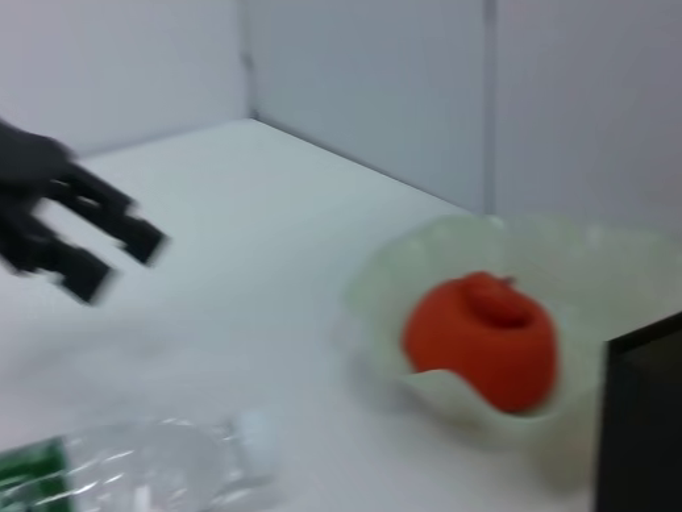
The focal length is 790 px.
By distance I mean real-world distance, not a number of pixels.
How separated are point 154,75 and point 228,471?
0.589 meters

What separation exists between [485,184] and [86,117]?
455mm

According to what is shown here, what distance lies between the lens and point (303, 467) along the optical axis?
422 mm

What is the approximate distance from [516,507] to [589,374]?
12.3 cm

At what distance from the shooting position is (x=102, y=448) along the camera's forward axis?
44.1 centimetres

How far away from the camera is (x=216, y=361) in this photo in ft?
1.692

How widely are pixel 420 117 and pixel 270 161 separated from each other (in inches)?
7.87

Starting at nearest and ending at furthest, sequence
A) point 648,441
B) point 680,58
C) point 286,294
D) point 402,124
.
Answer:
point 648,441
point 680,58
point 286,294
point 402,124

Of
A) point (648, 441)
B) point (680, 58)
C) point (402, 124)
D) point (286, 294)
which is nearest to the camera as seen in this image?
point (648, 441)

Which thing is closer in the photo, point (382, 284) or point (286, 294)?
point (382, 284)

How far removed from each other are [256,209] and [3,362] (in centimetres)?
27.4

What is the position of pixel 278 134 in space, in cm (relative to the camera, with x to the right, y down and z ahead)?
(-7.3, -14.1, 92.0)

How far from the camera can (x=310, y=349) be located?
0.522 m

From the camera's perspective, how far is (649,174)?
536 millimetres

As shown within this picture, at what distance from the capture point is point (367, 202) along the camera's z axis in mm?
733

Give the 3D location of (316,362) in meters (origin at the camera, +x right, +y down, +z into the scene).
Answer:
(-0.016, 0.068, 0.508)

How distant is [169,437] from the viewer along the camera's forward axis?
44.8 centimetres

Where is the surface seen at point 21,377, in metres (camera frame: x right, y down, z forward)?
(-0.205, 0.078, 0.512)

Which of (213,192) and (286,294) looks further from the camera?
(213,192)

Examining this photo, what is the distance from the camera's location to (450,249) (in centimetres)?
53.0

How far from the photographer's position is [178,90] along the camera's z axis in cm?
91.3

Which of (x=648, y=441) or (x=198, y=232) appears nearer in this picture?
(x=648, y=441)

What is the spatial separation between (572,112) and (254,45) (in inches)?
17.97
